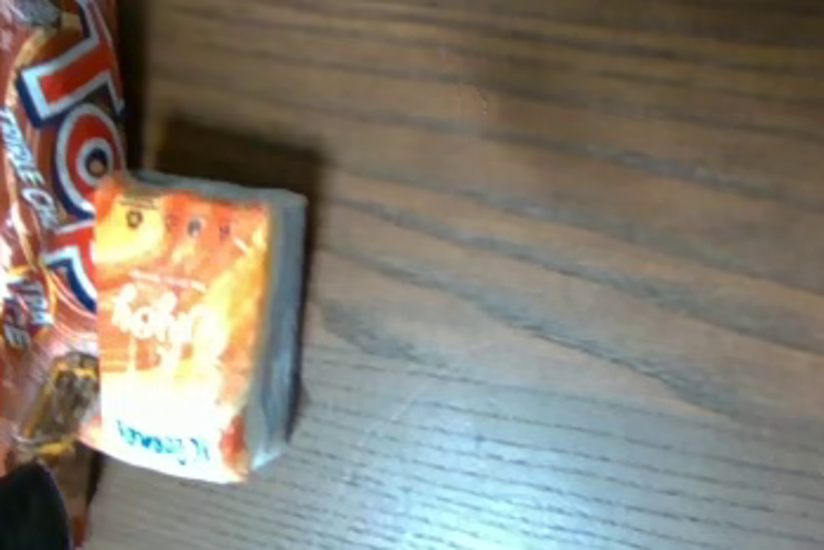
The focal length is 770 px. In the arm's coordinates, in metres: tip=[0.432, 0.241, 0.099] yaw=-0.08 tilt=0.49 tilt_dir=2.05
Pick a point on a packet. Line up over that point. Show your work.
Packet: at (197, 237)
Where the gripper would land: (543, 363)
Gap right in the image ~ -0.080 m
Gap up in the image ~ 0.032 m
Image right, in the arm's axes = (cos(yaw), sin(yaw)) = (cos(-0.08), sin(-0.08)) = (0.997, -0.080)
Image up, in the arm's axes = (-sin(yaw), cos(yaw)) = (0.080, 0.997)
Move = gap right * image right + gap up * image up = -0.080 * (0.997, -0.080) + 0.032 * (0.080, 0.997) = (-0.077, 0.038) m
Target = tip + move = (0.432, 0.241) + (-0.077, 0.038) = (0.355, 0.279) m
Length of the move = sqrt((-0.077)**2 + 0.038**2) = 0.086 m
Lined up before the move (within 0.02 m)? 0.086 >= 0.02, so no
